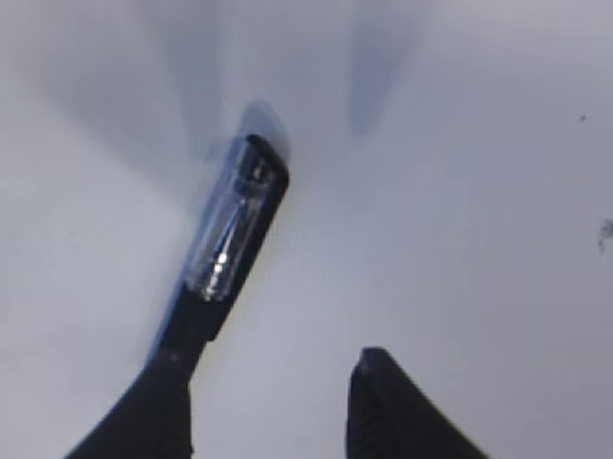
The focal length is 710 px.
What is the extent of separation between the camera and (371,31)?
5.75 inches

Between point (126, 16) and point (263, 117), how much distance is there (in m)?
0.034

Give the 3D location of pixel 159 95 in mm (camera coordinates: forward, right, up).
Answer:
(144, -30, 28)

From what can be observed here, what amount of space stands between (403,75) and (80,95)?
67 millimetres

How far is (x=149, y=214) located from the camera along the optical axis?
0.155 m

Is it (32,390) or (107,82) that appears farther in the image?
(32,390)

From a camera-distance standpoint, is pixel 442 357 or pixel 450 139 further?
pixel 442 357

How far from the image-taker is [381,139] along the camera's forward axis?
157 millimetres

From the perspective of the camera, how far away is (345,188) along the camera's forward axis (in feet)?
0.526

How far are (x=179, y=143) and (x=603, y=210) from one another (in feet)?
0.335

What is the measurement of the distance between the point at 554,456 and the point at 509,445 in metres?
0.015

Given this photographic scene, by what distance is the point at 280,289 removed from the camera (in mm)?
169

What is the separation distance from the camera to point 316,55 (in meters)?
0.146

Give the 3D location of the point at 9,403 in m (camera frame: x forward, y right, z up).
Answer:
(0.170, -0.072, -0.042)

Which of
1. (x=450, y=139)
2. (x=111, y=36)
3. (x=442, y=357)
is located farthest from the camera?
(x=442, y=357)

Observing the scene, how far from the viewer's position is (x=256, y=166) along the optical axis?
5.82 inches

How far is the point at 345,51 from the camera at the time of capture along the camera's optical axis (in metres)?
0.147

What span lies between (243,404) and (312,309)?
0.032 meters

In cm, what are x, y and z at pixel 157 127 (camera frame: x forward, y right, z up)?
(14.7, -3.1, 2.1)

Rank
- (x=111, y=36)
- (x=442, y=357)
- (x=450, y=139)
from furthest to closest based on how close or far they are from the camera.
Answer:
(x=442, y=357), (x=450, y=139), (x=111, y=36)

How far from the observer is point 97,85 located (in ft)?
0.464

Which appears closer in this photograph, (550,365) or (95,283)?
(95,283)

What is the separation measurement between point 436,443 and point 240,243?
0.077 meters
